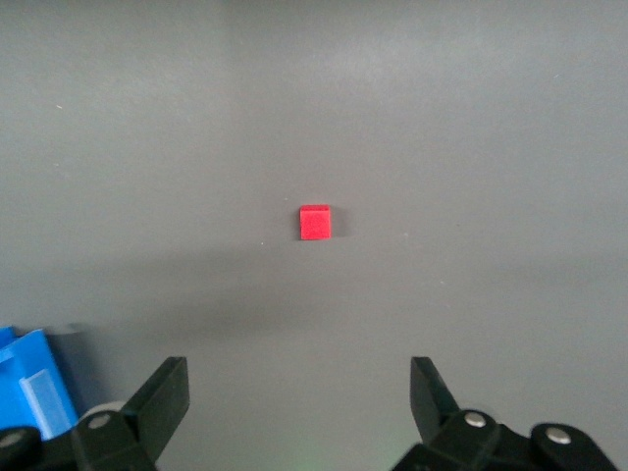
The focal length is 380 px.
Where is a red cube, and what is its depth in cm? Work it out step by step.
Pixel: (315, 215)
Endpoints: (315, 205), (315, 238)
Size in pixels = 238 − 205 = 33 px
Physical size ≈ 4.2 cm
Distance from the camera = focal length × physical size ÷ size in pixels = 380 × 4.2 ÷ 33 = 48.4 cm
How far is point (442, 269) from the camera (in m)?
0.519
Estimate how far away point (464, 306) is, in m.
0.534
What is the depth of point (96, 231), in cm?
49.2
